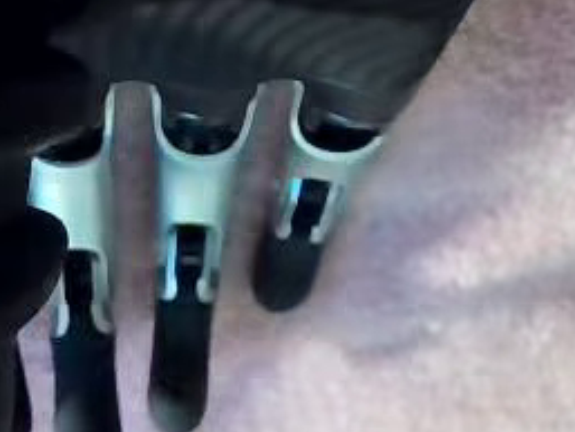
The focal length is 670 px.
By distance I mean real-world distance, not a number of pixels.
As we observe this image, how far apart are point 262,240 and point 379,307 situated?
0.048 meters

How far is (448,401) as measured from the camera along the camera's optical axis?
0.678 feet

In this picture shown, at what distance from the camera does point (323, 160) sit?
0.131 m

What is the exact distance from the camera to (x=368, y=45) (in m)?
0.098

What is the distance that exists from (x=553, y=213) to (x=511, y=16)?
0.051 m

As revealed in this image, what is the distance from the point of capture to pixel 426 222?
17.0 centimetres

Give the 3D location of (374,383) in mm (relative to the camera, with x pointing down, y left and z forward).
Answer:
(48, -25, 196)

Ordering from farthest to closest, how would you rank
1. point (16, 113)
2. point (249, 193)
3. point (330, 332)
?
point (330, 332) → point (249, 193) → point (16, 113)

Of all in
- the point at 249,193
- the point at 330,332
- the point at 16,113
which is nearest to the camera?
the point at 16,113

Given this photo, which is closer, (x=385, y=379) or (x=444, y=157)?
(x=444, y=157)

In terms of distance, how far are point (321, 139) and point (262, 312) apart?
0.056 m

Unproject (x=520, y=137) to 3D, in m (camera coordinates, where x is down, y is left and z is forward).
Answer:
(-0.015, -0.048, 0.160)

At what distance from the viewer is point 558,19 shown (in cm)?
14.8

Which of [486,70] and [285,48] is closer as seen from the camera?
[285,48]

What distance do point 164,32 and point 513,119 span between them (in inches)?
3.57

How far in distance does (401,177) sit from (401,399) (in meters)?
0.074

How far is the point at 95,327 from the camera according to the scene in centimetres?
13.8

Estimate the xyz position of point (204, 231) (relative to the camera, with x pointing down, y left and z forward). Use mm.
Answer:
(3, 17, 141)

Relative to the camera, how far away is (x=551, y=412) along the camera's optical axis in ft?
0.671

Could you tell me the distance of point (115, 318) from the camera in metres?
0.145

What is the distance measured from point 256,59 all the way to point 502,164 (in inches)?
3.23

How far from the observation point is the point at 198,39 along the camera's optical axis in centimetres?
9.4
